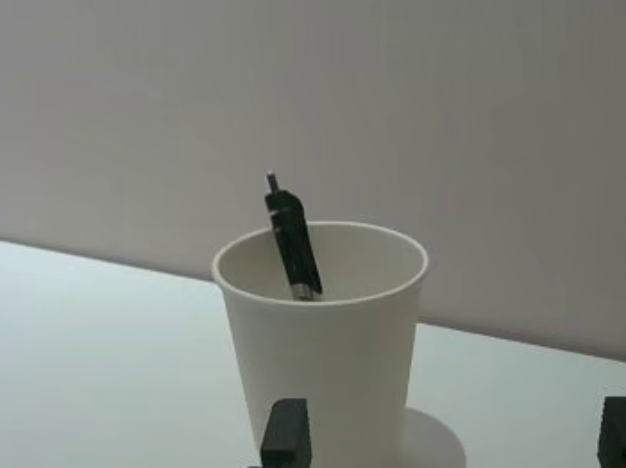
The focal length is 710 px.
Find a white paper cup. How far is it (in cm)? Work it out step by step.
Location: (338, 351)
Opposite edges: (243, 387), (411, 344)
Apparent span = sqrt((411 - 243)^2 + (387 - 344)^2) = 173 px
Actual span ≈ 7.0 cm
Depth = focal length * actual span / apparent span = 710 * 7.0 / 173 = 28.7 cm
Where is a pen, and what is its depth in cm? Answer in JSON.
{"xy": [287, 211], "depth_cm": 31.7}
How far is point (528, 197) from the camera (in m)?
0.429
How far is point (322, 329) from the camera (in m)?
0.258
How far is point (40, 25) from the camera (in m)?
0.507
